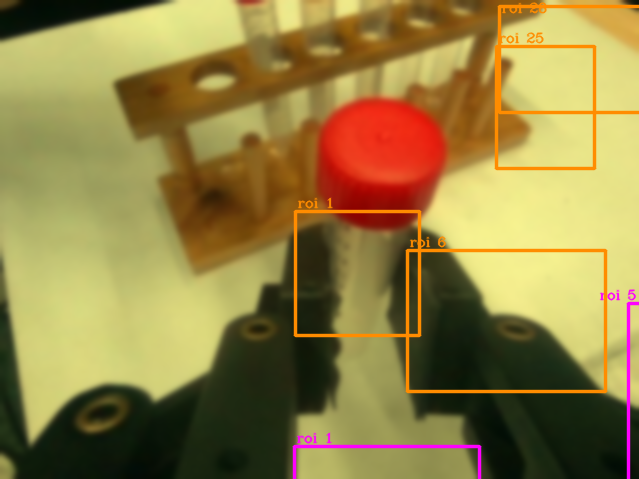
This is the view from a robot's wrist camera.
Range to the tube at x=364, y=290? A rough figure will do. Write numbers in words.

Eight centimetres

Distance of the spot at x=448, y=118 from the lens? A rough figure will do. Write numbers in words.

Twenty-five centimetres

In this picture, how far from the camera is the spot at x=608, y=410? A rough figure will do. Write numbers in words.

Five centimetres

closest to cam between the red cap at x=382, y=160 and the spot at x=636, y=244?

The red cap at x=382, y=160

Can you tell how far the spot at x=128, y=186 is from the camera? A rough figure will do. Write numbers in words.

Twenty-eight centimetres

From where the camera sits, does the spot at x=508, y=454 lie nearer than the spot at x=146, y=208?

Yes

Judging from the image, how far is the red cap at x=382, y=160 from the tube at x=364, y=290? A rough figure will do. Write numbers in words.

Four centimetres

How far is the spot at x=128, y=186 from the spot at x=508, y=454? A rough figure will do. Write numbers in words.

Twenty-seven centimetres

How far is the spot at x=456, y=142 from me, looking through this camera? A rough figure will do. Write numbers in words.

Twenty-eight centimetres

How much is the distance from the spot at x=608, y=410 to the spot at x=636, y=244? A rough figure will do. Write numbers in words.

Twenty-six centimetres

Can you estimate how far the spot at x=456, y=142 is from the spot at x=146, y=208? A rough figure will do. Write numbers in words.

Twenty centimetres

